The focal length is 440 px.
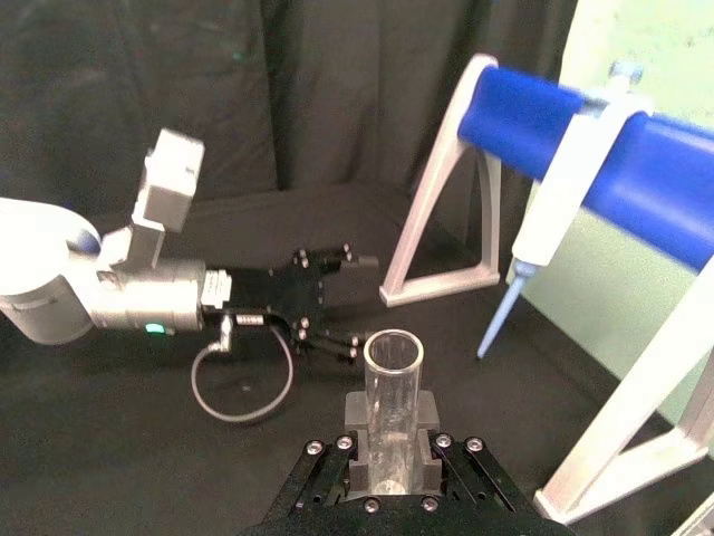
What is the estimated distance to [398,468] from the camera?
0.479 feet

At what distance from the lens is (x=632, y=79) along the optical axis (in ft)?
0.881

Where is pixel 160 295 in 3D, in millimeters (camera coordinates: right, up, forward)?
(-148, -20, 331)

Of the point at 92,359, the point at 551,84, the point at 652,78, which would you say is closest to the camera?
the point at 551,84

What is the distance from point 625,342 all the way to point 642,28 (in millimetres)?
501

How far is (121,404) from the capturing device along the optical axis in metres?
0.398

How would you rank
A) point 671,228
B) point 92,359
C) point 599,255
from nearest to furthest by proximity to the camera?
point 671,228
point 92,359
point 599,255

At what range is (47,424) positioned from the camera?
14.84 inches

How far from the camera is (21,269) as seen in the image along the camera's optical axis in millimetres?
297

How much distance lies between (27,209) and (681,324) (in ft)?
1.475

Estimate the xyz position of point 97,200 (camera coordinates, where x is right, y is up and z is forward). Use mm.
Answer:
(-410, 109, 692)

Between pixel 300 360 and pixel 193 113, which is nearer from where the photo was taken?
pixel 300 360

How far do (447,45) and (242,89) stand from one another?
13.36 inches

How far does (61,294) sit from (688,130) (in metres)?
0.426

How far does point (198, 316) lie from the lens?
0.341 meters

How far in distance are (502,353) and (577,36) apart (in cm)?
57.3

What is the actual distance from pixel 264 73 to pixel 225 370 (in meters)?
0.453

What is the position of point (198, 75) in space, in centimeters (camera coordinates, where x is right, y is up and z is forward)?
(-22.7, 27.9, 62.9)

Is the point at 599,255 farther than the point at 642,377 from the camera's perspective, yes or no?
Yes

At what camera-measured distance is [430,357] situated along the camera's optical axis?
1.553 ft

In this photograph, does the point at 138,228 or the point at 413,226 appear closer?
the point at 138,228

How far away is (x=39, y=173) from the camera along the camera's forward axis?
25.16 inches

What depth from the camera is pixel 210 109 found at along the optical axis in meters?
0.660
